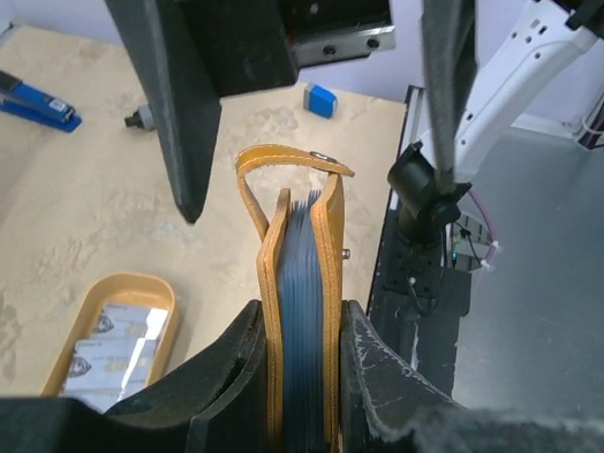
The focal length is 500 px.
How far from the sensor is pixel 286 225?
12.5 cm

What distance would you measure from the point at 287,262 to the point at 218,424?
0.175 ft

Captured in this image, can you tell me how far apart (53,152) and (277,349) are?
0.739 metres

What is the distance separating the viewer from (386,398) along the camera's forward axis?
75mm

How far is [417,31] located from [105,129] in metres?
0.503

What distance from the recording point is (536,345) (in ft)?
1.916

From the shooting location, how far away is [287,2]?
0.214m

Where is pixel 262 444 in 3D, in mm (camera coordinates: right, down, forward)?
(-8, 44, 101)

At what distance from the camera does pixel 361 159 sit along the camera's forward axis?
0.757 metres

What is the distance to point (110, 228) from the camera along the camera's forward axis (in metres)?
0.673

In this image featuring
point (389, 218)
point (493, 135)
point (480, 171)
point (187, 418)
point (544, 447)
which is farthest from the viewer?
point (480, 171)

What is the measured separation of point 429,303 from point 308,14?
460mm

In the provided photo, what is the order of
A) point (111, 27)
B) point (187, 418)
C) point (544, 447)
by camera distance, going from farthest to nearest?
1. point (111, 27)
2. point (187, 418)
3. point (544, 447)

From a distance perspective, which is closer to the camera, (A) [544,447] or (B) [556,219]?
(A) [544,447]

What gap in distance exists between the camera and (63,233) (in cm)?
66.6

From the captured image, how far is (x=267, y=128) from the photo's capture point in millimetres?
789

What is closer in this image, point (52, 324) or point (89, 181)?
point (52, 324)

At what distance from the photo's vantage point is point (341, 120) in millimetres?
804

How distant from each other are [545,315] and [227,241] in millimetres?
422

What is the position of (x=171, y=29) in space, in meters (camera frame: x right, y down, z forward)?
(-0.049, -0.074, 0.189)

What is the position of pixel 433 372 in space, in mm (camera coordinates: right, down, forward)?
(152, 168, 559)

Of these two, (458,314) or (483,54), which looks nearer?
(458,314)

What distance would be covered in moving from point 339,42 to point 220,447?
19.3cm
